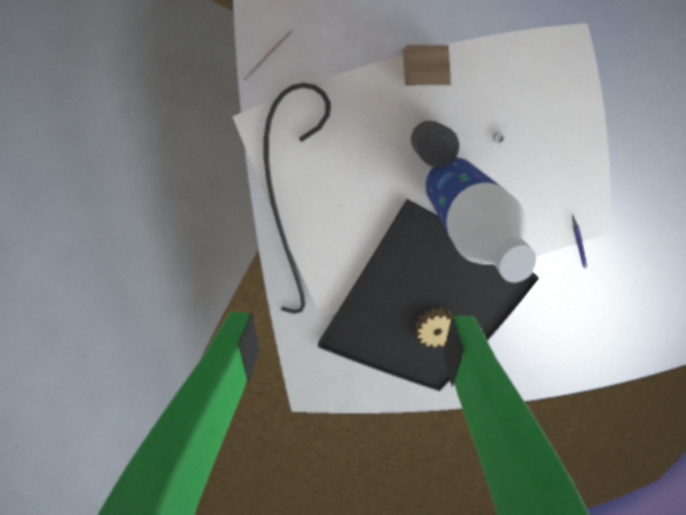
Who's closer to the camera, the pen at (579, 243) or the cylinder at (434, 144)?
the cylinder
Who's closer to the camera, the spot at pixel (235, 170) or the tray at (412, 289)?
the tray at (412, 289)
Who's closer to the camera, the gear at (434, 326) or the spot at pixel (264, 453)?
the gear at (434, 326)
